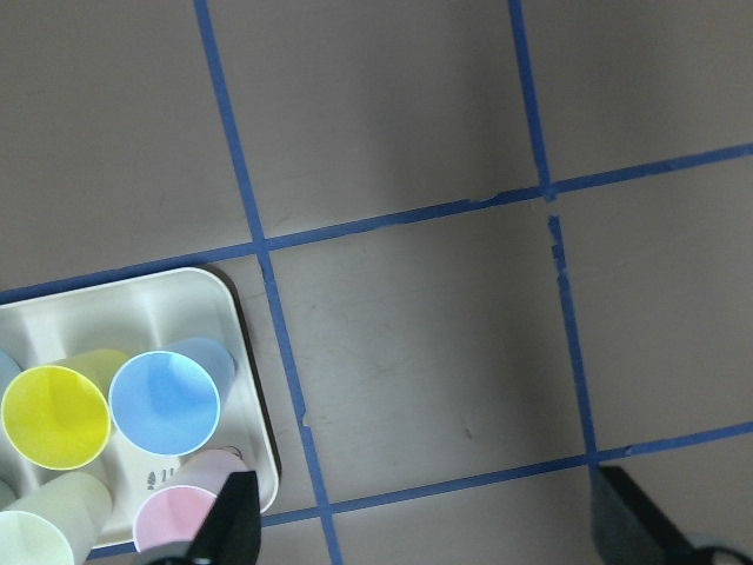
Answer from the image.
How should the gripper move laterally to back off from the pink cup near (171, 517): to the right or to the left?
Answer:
right
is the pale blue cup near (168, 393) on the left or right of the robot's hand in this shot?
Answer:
left
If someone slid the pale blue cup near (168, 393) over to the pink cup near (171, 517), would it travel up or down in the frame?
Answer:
down
